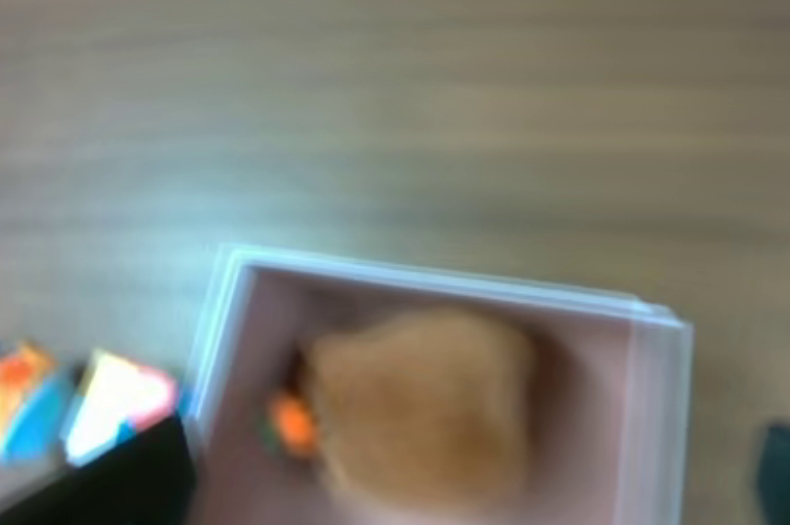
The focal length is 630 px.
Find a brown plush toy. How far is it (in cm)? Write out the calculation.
Position in the image: (415, 382)
Endpoints: (310, 410), (526, 410)
Apparent size = 526 - 310 = 216 px
Actual size ≈ 9.8 cm
Distance from the camera = focal length * actual size / apparent size = 630 * 9.8 / 216 = 28.6 cm
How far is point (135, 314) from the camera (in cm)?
39.5
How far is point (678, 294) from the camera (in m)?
0.342
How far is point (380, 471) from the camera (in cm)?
27.7
